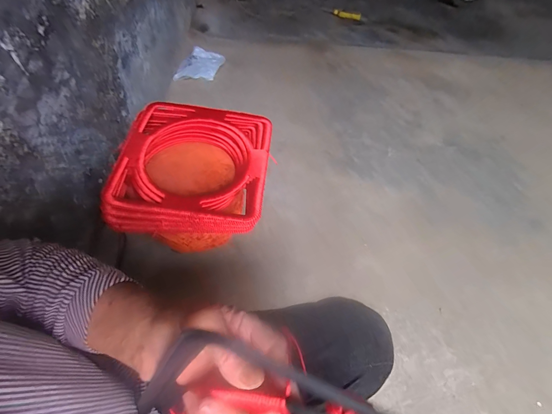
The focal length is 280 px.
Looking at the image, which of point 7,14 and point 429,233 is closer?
point 7,14

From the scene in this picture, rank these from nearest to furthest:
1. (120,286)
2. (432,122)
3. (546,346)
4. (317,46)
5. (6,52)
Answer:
(120,286)
(6,52)
(546,346)
(432,122)
(317,46)

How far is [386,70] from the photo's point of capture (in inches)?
57.99

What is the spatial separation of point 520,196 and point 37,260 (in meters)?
1.369

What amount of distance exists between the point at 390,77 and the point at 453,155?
1.829 ft

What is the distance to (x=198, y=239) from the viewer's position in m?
0.745

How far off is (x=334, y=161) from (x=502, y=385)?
34.17 inches

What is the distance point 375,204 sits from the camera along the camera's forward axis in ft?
3.466

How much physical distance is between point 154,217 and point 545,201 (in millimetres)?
1316

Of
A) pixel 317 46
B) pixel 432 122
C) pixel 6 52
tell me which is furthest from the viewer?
pixel 317 46

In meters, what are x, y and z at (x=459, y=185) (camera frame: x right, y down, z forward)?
(0.699, -0.082, 1.076)

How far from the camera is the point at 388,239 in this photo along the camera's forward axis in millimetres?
981

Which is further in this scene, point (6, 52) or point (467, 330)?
point (467, 330)

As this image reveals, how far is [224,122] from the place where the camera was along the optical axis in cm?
76.2

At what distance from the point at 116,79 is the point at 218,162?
1.419 ft

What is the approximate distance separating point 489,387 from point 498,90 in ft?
4.431

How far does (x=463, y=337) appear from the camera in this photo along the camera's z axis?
31.60 inches

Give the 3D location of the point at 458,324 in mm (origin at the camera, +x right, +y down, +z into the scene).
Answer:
(531, 342, 818)

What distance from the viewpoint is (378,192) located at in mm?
1089

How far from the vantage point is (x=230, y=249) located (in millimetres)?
865

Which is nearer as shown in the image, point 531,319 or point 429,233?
point 531,319

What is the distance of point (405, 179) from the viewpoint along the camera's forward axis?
1127 mm

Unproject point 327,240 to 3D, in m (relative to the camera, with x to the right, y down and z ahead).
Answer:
(0.175, 0.114, 0.953)
